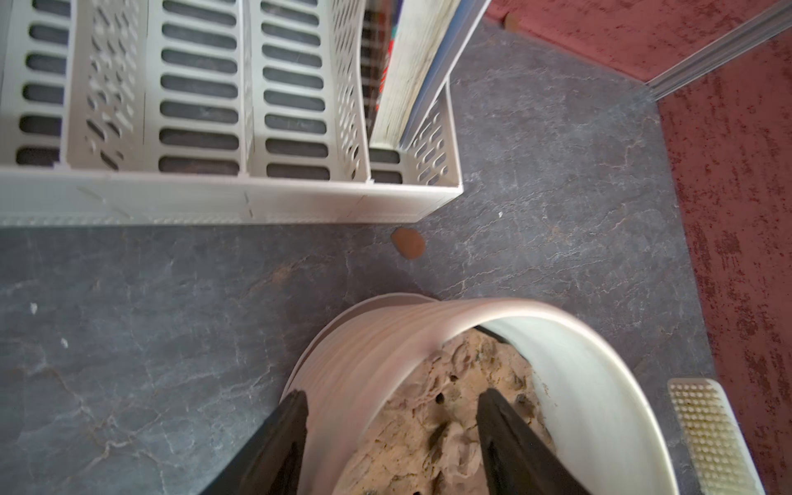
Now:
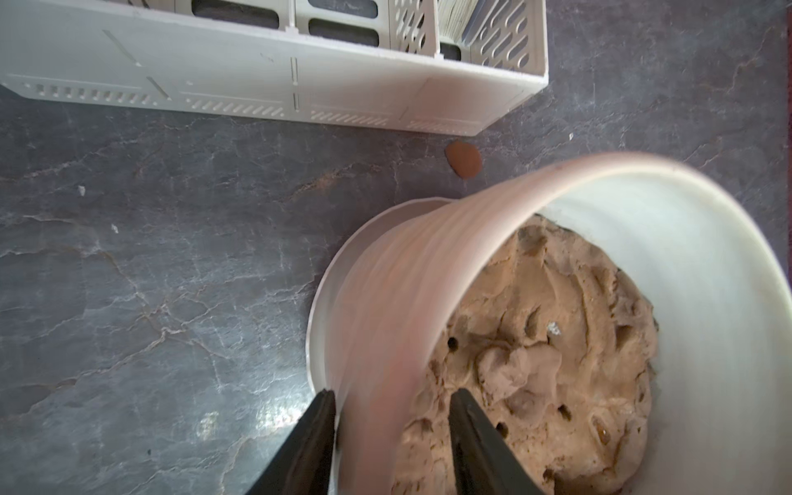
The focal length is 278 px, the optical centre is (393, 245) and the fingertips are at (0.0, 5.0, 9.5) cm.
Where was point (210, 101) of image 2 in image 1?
[171, 217]
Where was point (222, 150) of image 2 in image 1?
[181, 256]
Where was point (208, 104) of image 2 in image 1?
[169, 219]
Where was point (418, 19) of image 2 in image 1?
[354, 148]
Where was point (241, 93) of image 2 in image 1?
[200, 210]
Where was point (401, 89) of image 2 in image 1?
[343, 202]
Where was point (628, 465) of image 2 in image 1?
out of view
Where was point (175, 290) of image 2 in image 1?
[124, 399]
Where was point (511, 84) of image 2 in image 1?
[433, 195]
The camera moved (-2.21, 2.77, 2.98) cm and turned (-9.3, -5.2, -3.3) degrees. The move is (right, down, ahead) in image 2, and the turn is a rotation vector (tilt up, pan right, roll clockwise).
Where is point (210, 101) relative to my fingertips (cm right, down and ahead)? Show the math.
Same point in image 1: (171, 217)
Lens distortion: small, but non-square pixels can throw off triangulation
Estimated depth ≈ 18.7 cm
Right of the camera ≈ -12.3 cm
Down from the camera ≈ -9.1 cm
Offset = (right, down, depth) - fingertips = (-12.3, -9.1, 18.7) - (0.0, 5.0, 9.5) = (-12.3, -14.1, 9.2) cm
Would closing now pinch that exact spot? no
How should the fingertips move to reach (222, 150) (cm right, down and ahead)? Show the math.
Same point in image 1: (181, 256)
Lens distortion: small, but non-square pixels can throw off triangulation
Estimated depth ≈ 20.5 cm
Right of the camera ≈ -12.6 cm
Down from the camera ≈ -6.6 cm
Offset = (right, down, depth) - fingertips = (-12.6, -6.6, 20.5) - (0.0, 5.0, 9.5) = (-12.6, -11.6, 11.0) cm
Would closing now pinch that exact spot? no
